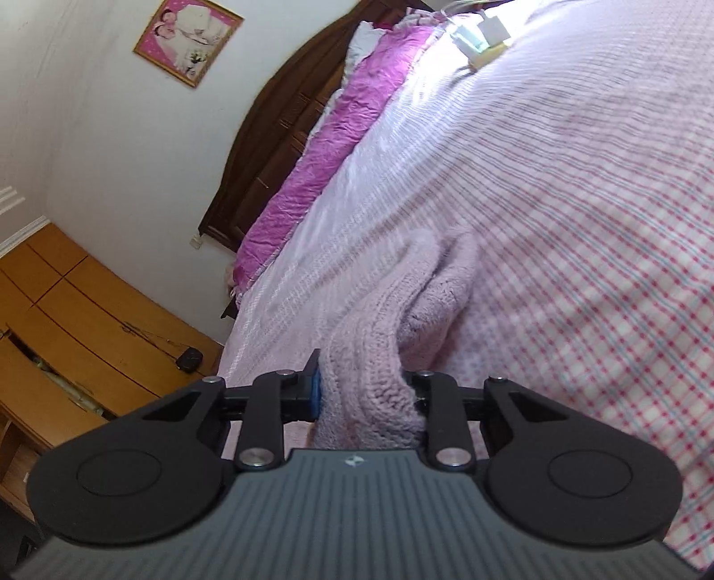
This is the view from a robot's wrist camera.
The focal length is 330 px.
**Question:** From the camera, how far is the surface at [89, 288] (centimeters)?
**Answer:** 207.0 cm

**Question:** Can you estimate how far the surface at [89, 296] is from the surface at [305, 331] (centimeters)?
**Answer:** 262.2 cm

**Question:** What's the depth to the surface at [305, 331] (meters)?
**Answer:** 0.436 m

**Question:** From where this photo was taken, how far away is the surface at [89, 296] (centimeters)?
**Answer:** 202.8 cm

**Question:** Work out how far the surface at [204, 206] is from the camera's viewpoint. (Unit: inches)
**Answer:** 85.9 in

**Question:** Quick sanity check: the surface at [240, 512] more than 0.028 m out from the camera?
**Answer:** yes

